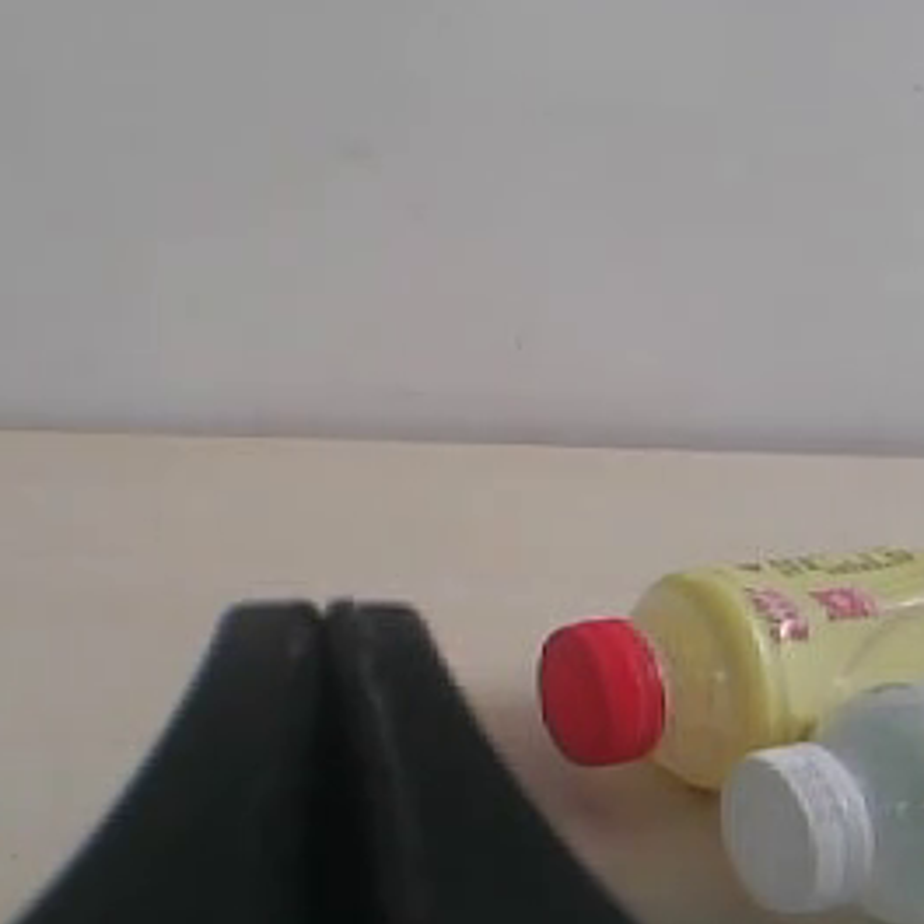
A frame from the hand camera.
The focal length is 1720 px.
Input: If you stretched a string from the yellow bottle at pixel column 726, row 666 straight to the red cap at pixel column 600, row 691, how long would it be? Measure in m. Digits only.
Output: 0.036
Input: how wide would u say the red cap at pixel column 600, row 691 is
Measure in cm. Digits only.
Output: 3.8
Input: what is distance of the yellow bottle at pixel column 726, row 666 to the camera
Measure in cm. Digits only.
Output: 48.9
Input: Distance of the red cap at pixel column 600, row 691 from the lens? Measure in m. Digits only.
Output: 0.491
